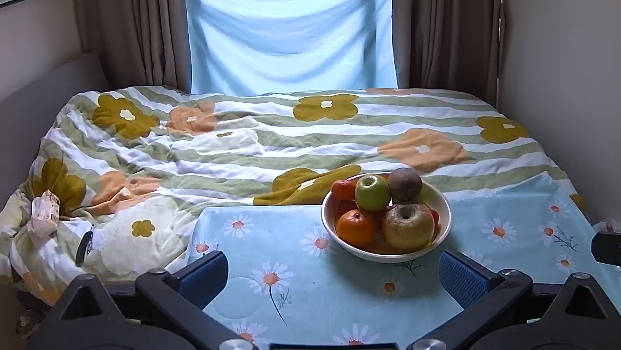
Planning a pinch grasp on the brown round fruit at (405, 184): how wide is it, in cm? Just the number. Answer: 4.7
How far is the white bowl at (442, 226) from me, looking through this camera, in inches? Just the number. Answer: 18.8
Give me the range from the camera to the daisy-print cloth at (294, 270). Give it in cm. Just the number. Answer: 44.5
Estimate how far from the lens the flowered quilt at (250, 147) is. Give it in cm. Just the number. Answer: 111.7
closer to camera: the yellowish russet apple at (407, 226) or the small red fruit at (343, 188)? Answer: yellowish russet apple
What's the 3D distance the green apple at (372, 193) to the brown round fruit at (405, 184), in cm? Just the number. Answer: 4.9
